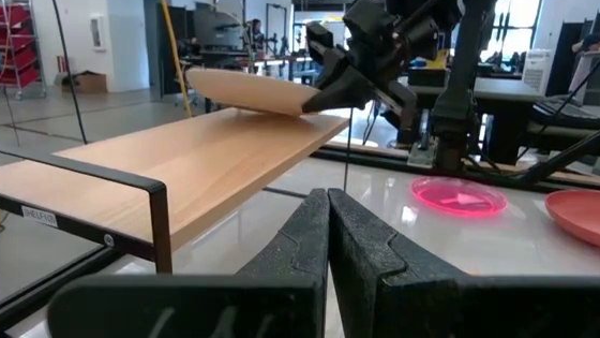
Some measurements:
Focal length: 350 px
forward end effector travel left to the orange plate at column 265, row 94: 31.0 cm.
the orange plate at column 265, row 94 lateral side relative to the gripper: Left.
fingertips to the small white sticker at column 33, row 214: 21.0 cm.
